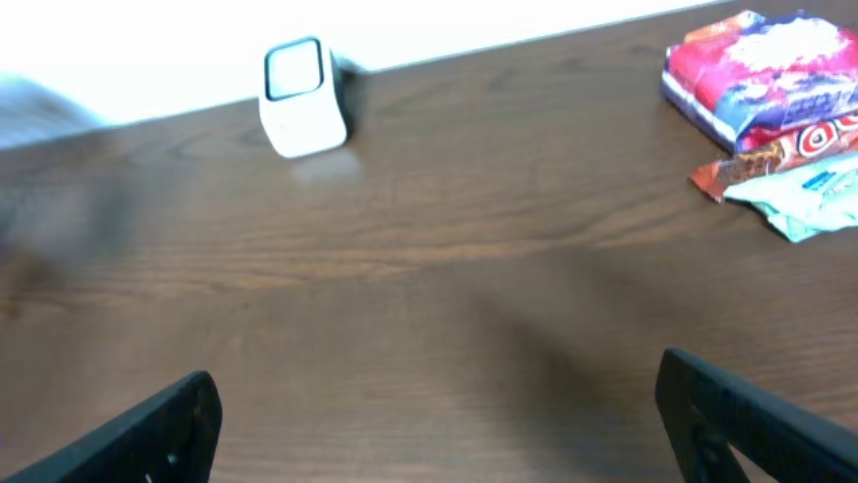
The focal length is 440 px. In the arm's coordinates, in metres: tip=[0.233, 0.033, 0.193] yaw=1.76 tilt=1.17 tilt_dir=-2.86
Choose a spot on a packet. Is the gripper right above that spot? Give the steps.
Packet: pixel (760, 79)
Spot straight below the gripper: below the picture
Offset right in the picture ≈ 0.245 m
Offset up in the picture ≈ 0.293 m
Picture right, in the arm's axes = (cos(yaw), sin(yaw)) = (cos(1.76), sin(1.76)) = (-0.188, 0.982)
Picture up, in the arm's axes = (-sin(yaw), cos(yaw)) = (-0.982, -0.188)
Move = offset right × picture right + offset up × picture up = 0.245 × (-0.188, 0.982) + 0.293 × (-0.982, -0.188) = (-0.334, 0.186) m
Target = tip + move = (0.233, 0.033) + (-0.334, 0.186) = (-0.101, 0.219) m
Length of the move = √((-0.334)² + 0.186²) = 0.382 m
Lined up (within 0.02 m)? 0.382 ≥ 0.02, so no
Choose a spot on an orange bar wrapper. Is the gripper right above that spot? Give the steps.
Orange bar wrapper: pixel (826, 138)
Spot straight below the gripper: below the picture
Offset right in the picture ≈ 0.281 m
Offset up in the picture ≈ 0.250 m
Picture right, in the arm's axes = (cos(yaw), sin(yaw)) = (cos(1.76), sin(1.76)) = (-0.188, 0.982)
Picture up, in the arm's axes = (-sin(yaw), cos(yaw)) = (-0.982, -0.188)
Move = offset right × picture right + offset up × picture up = 0.281 × (-0.188, 0.982) + 0.250 × (-0.982, -0.188) = (-0.298, 0.229) m
Target = tip + move = (0.233, 0.033) + (-0.298, 0.229) = (-0.065, 0.262) m
Length of the move = √((-0.298)² + 0.229²) = 0.376 m
Lined up (within 0.02 m)? 0.376 ≥ 0.02, so no
